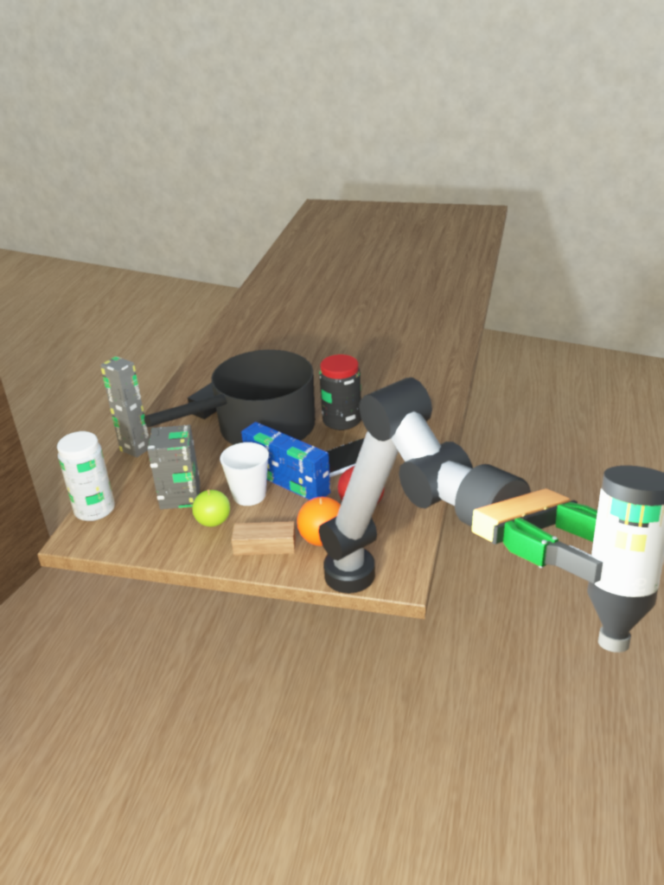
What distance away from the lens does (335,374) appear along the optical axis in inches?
64.60

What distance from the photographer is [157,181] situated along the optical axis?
4286 millimetres

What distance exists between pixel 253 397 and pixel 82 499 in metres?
0.467

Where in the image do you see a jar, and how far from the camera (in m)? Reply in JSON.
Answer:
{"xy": [86, 475], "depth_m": 1.458}

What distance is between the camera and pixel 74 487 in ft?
4.828

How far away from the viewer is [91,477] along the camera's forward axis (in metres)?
1.464

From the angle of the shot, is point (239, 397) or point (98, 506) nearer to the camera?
point (98, 506)

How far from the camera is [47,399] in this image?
141.32 inches

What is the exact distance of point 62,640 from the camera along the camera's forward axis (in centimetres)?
247.3

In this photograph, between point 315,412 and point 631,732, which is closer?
point 315,412

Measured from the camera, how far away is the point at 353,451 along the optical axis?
1.639 metres

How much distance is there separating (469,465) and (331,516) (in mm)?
402

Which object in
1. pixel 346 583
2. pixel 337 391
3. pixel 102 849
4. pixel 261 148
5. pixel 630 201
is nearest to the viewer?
pixel 346 583

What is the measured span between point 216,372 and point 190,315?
255.3 cm

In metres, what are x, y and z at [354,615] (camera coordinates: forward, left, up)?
(2.498, -0.064, -0.502)

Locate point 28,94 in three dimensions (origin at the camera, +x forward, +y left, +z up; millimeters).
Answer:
(4346, 1527, 1753)

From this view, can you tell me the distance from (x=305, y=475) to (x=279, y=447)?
0.069 m

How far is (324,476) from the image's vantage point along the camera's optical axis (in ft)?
4.975
